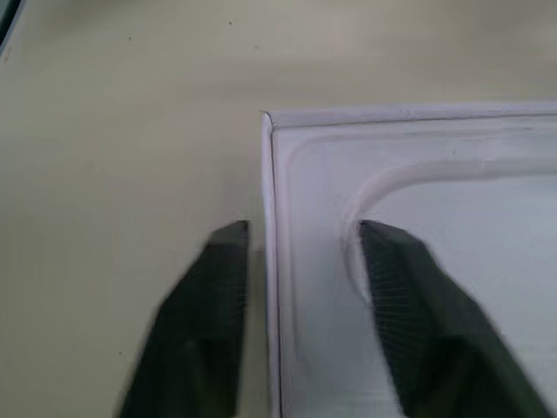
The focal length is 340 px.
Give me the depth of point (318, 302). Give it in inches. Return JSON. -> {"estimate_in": 3.8}
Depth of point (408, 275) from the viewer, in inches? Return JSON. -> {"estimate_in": 2.7}
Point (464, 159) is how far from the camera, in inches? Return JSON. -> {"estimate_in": 4.6}
